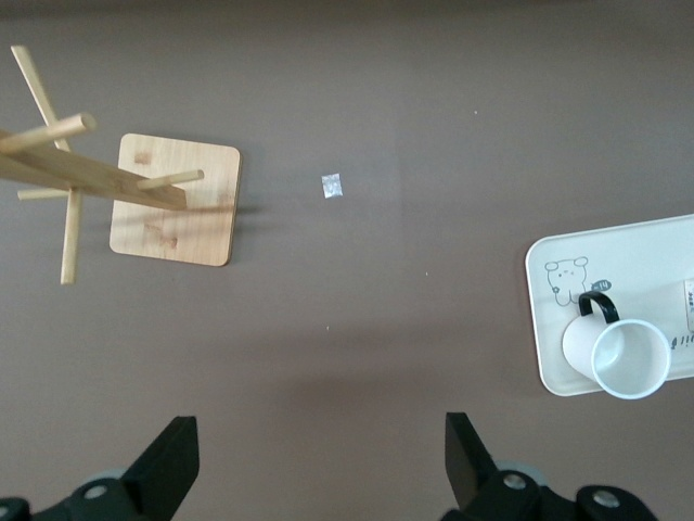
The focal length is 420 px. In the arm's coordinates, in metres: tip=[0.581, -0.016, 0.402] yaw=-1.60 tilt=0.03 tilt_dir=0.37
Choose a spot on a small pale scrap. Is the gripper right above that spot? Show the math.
Small pale scrap: at (331, 181)
Where the gripper would land: (346, 292)
Gap right in the image ≈ -0.016 m
Gap up in the image ≈ 0.149 m
Image right, in the arm's axes = (cos(yaw), sin(yaw)) = (cos(-1.60), sin(-1.60)) = (-0.029, -1.000)
Image up, in the arm's axes = (-sin(yaw), cos(yaw)) = (1.000, -0.029)
Move = gap right · image right + gap up · image up = -0.016 · (-0.029, -1.000) + 0.149 · (1.000, -0.029) = (0.149, 0.012) m
New position = tip + move = (0.581, -0.016) + (0.149, 0.012) = (0.730, -0.004) m
Distance to move = √(0.149² + 0.012²) = 0.149 m
Lined up (within 0.02 m)? 0.149 ≥ 0.02, so no
